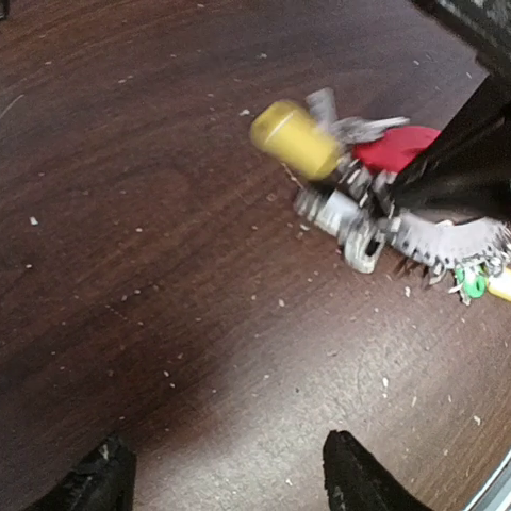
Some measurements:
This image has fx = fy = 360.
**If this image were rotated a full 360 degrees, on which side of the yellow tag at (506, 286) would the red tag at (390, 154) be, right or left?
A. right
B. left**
B. left

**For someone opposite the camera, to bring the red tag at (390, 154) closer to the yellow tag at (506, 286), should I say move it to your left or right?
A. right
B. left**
B. left

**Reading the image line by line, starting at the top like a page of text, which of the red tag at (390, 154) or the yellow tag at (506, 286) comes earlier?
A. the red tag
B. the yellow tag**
A. the red tag

